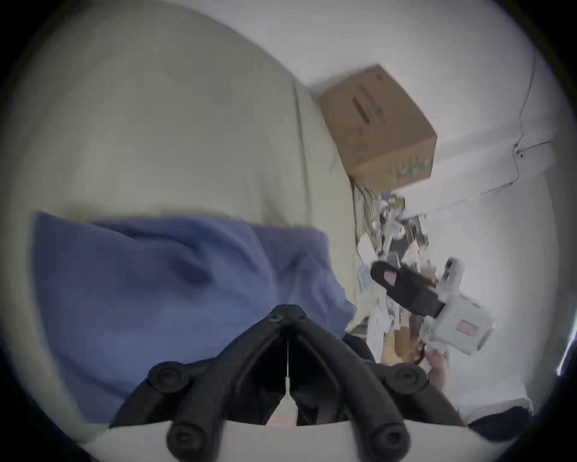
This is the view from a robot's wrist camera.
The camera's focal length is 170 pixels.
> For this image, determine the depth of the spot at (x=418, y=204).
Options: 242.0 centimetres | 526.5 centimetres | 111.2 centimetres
242.0 centimetres
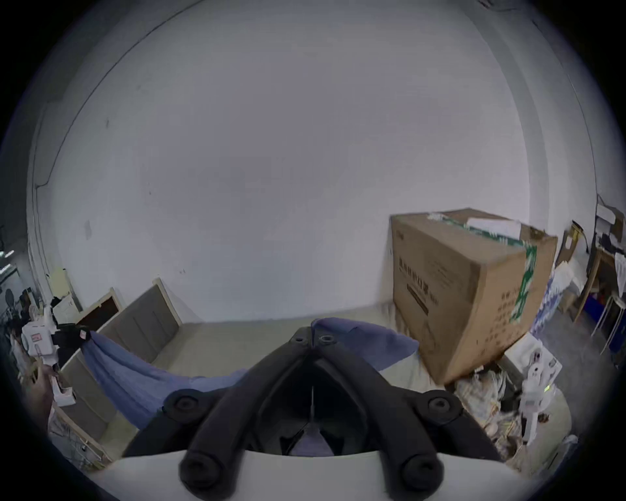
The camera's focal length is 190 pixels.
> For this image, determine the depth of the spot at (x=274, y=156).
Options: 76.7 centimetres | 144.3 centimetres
76.7 centimetres
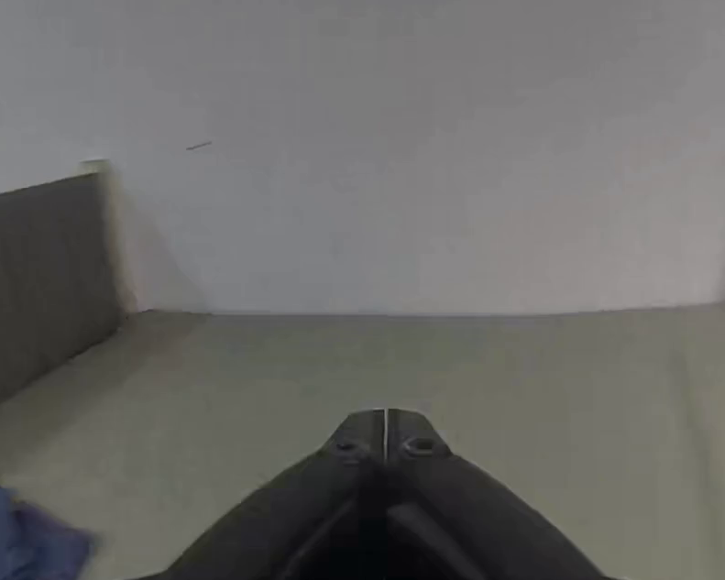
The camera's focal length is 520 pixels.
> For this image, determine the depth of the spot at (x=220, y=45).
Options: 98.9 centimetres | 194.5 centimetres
98.9 centimetres
